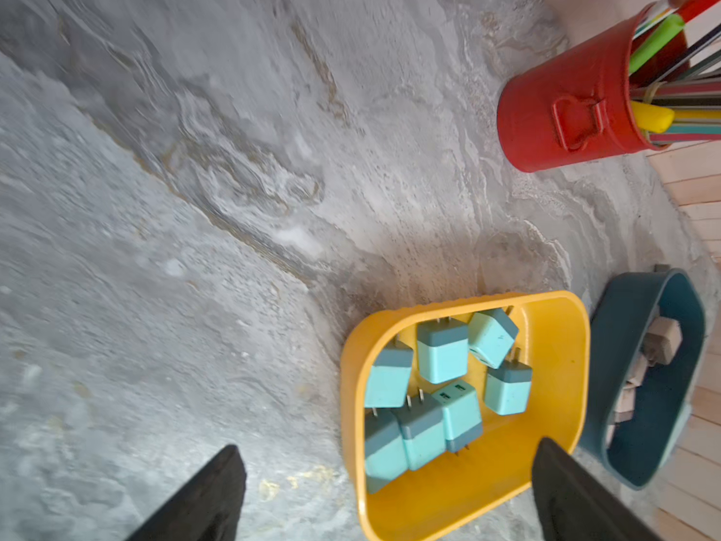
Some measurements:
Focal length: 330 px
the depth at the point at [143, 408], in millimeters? approx. 218 mm
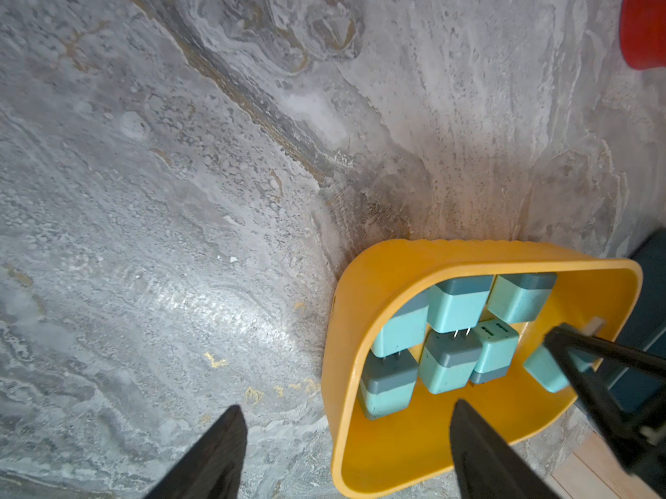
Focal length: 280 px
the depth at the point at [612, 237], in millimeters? approx. 277 mm
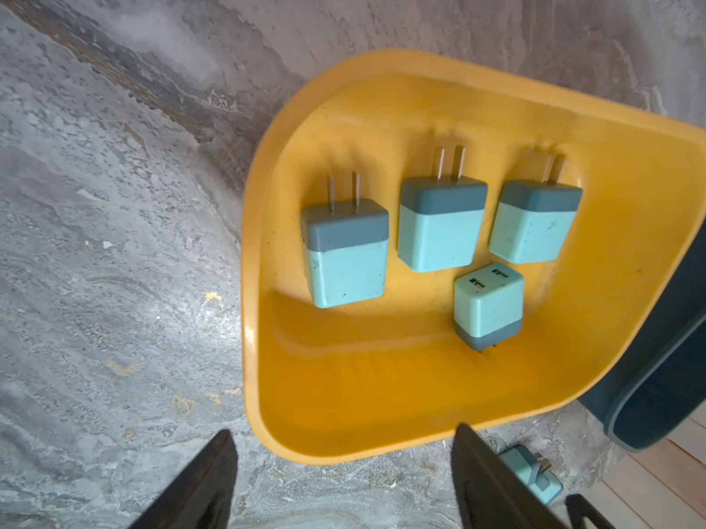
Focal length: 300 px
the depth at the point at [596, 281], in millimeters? approx. 209 mm
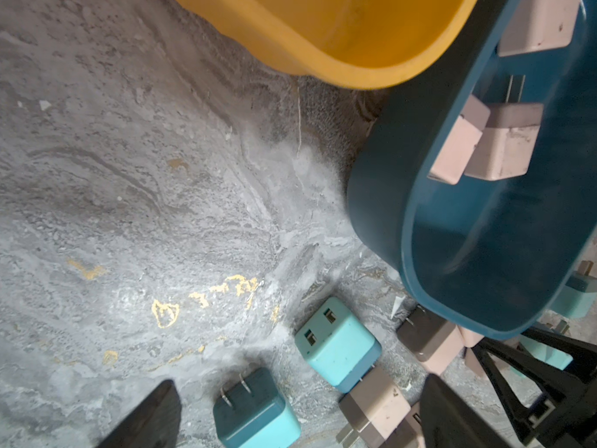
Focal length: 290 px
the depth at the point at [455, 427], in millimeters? approx. 74 mm
